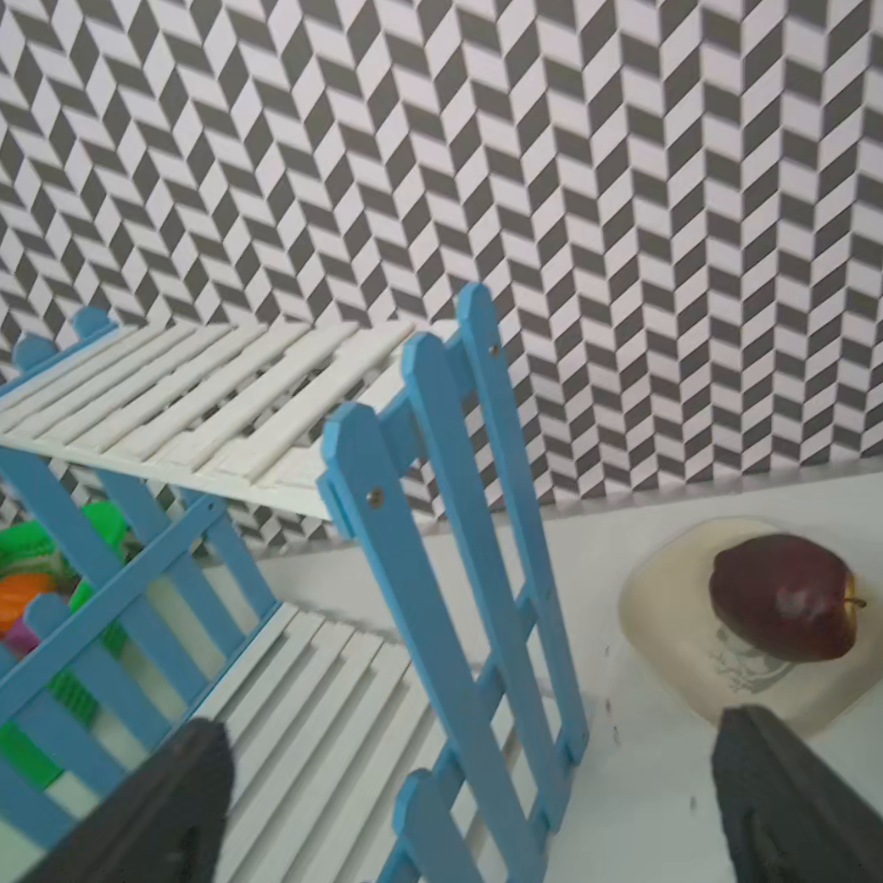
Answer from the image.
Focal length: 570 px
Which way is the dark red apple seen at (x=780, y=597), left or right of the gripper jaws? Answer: Right
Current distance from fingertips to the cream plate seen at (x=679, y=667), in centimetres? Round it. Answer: 35 cm
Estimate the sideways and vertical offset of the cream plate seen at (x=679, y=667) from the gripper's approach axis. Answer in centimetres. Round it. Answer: Right: 17 cm, then down: 23 cm
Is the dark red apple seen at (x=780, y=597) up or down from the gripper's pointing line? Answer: Down
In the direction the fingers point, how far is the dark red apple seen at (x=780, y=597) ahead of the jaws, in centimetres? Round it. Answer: 20 cm
